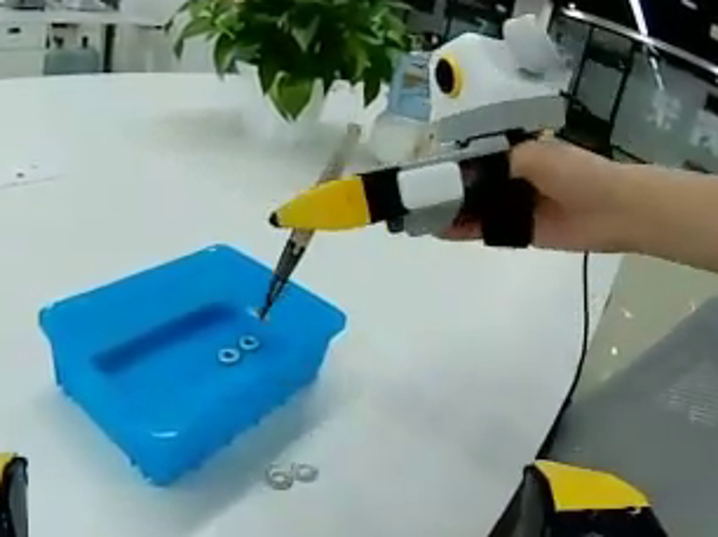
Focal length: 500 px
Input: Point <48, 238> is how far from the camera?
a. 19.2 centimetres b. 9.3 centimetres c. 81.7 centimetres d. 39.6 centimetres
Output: d
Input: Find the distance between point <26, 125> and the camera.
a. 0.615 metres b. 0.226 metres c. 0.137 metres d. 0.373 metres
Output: a
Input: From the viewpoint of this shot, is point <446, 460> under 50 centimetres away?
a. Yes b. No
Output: a
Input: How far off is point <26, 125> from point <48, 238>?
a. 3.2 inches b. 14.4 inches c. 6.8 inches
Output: b
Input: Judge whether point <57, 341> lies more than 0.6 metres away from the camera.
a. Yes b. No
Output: b
